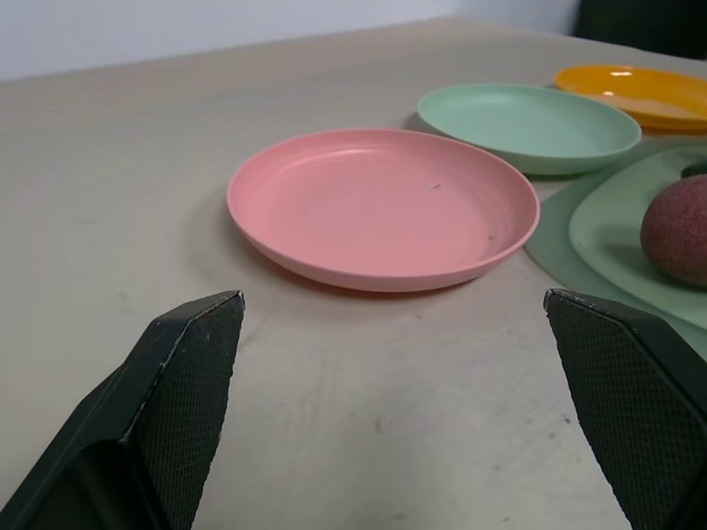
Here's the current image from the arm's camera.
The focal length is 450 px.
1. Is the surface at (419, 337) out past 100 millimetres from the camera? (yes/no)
yes
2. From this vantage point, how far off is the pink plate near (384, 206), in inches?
Its depth is about 11.6 inches.
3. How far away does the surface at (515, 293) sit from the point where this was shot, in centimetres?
I'd say 23.0 centimetres.
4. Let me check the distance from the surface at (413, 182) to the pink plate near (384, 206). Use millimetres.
It's about 39 millimetres.
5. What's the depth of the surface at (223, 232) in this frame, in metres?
Depth: 0.268 metres.
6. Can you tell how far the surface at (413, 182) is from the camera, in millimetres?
That's 320 millimetres.
